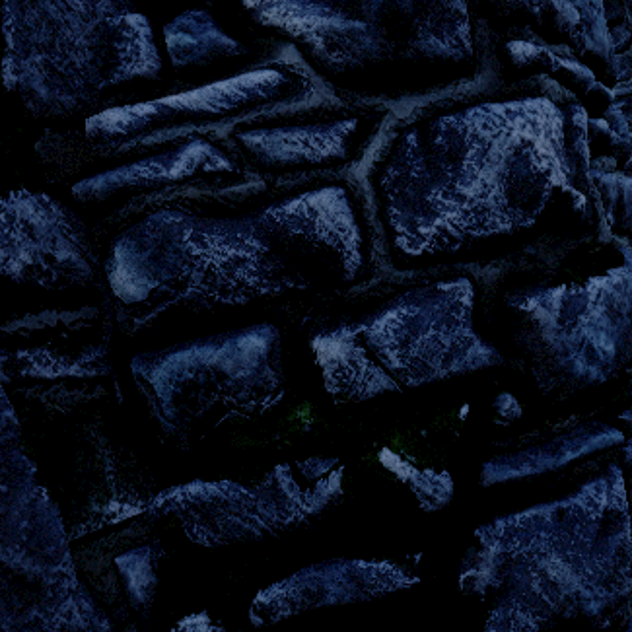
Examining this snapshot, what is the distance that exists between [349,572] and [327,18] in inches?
60.9

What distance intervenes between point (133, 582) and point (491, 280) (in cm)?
137

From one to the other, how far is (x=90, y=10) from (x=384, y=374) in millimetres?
1322

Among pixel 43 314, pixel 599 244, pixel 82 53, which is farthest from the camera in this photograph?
pixel 599 244

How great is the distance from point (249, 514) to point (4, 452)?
765 millimetres

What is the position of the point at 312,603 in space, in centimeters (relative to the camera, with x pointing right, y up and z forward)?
(-2, -81, 168)

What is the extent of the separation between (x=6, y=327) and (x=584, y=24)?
2571 millimetres

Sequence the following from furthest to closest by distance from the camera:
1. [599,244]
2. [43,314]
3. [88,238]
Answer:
1. [599,244]
2. [88,238]
3. [43,314]

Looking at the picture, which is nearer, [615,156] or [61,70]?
[61,70]

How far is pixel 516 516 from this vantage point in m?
1.91

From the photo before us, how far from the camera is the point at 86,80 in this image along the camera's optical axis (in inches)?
68.0

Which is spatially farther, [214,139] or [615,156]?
[615,156]

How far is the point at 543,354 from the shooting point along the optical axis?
199cm

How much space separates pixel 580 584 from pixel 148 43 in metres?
2.05

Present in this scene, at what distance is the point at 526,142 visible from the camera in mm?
2039

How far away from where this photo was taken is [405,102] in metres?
1.93

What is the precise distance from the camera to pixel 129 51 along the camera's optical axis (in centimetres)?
181

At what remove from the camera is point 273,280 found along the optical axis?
5.60ft

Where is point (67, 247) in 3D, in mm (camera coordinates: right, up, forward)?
(-648, 173, 1558)

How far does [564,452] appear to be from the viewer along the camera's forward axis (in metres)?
1.96

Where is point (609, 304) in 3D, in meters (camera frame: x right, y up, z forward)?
(0.91, 0.02, 2.15)

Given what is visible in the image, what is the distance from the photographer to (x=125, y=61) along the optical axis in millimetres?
1794

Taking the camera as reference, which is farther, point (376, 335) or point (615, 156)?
point (615, 156)
